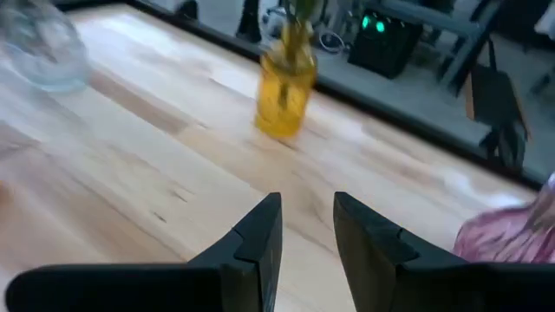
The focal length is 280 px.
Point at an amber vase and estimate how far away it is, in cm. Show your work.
Pixel: (288, 61)
Edges: (281, 137), (292, 23)
Size in the image = sqrt((292 - 281)**2 + (137 - 23)**2) = 115 px
True size ~ 13.1 cm
Distance = focal length * true size / size in the image = 280 * 13.1 / 115 = 31.9 cm
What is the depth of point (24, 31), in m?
0.302
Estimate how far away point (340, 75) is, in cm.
236.8
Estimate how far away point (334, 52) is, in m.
2.695
